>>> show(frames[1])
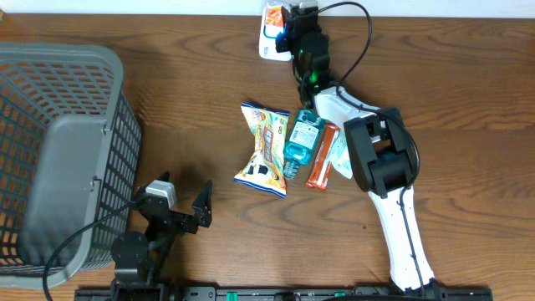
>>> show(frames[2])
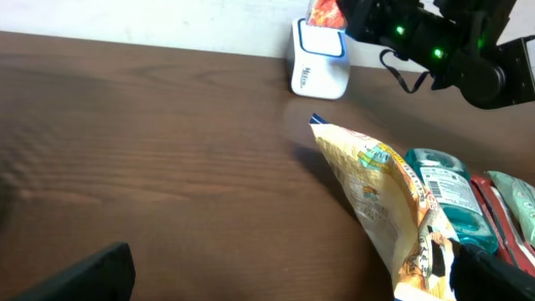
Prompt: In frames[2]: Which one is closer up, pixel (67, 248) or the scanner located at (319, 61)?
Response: pixel (67, 248)

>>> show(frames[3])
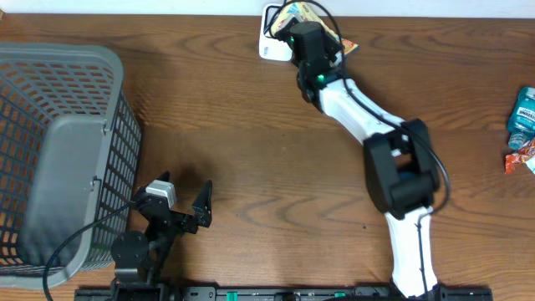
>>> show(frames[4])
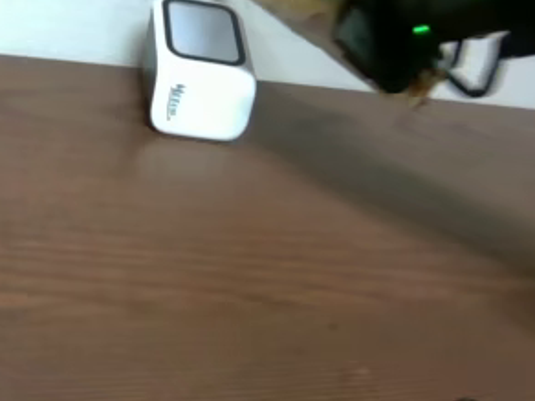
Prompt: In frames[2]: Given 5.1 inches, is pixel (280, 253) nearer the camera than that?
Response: no

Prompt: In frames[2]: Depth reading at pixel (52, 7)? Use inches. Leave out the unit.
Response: 20.1

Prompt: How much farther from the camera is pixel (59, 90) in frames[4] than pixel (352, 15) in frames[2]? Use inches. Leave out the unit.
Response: 3.0

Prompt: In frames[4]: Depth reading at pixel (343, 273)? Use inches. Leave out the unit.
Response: 16.8

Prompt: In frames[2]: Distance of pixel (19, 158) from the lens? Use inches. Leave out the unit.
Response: 12.8

